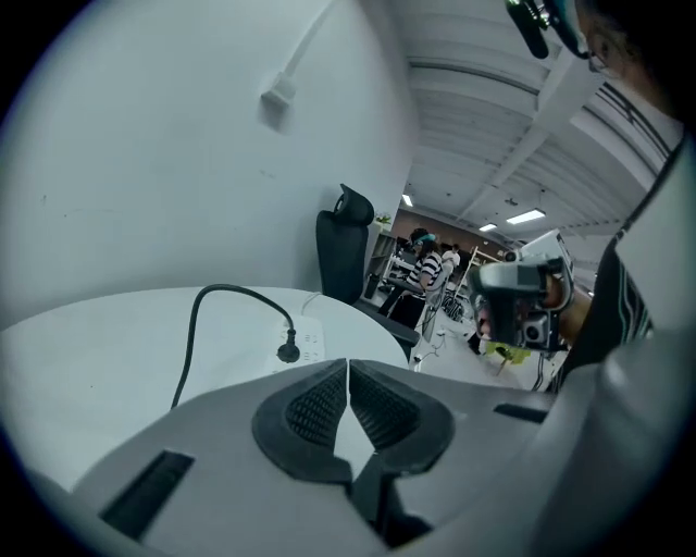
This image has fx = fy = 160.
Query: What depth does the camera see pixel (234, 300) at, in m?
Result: Looks like 0.347 m.
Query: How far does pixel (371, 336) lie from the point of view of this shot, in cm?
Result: About 40.8 cm.
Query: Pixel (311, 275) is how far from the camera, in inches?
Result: Pixel (311, 275) sits about 36.6 in away.
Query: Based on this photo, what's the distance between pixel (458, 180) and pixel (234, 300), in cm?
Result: Best guess: 375.7 cm.
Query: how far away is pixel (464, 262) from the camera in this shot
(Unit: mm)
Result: Estimated at 4212 mm.
